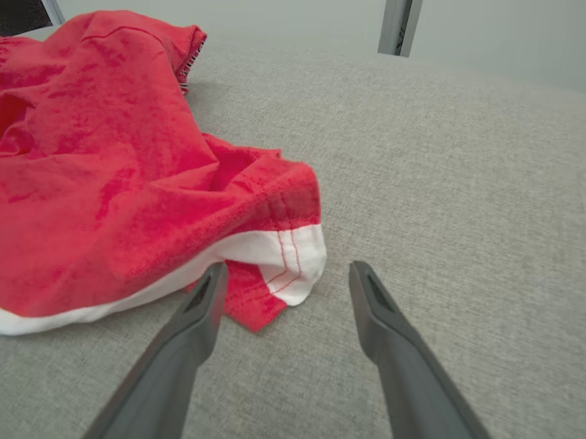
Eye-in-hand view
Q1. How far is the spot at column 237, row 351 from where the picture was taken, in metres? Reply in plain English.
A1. The spot at column 237, row 351 lies at roughly 0.113m from the camera.

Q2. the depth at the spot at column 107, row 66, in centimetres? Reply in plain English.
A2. The spot at column 107, row 66 appears at a camera distance of 17.0cm.

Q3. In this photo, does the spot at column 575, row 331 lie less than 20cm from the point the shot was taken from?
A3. Yep.

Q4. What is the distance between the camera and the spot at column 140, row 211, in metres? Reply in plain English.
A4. From the viewpoint of this photo, the spot at column 140, row 211 is 0.104m away.

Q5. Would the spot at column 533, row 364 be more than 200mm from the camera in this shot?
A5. Nope.

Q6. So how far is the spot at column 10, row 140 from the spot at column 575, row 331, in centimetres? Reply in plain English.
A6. Going straight from the spot at column 10, row 140 to the spot at column 575, row 331 covers 31.5cm.

